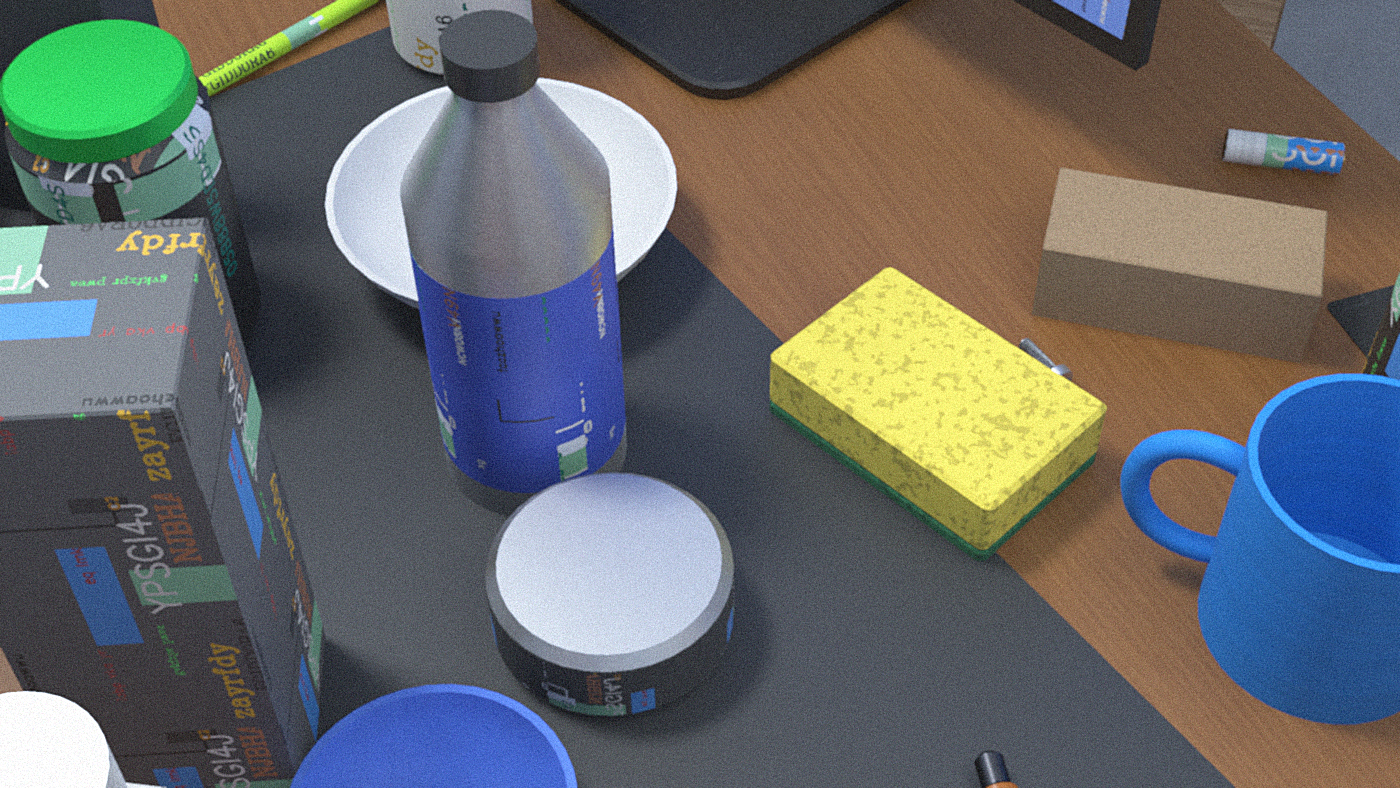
* **the box @ (1182, 265) to the sponge @ (936, 411) dist (inches):** 4.9
* **the sponge @ (936, 411) estimated length (inches):** 4.4
* **max dimension of the box @ (1182, 265) (inches):** 4.2
* **the box @ (1182, 265) grip opening (inches):** 2.4
* **nearer to lens (the bottle @ (514, 273) / the box @ (1182, 265)):** bottle
* **greater camera distance (the battery @ (1283, 152), the sponge @ (936, 411)):** battery
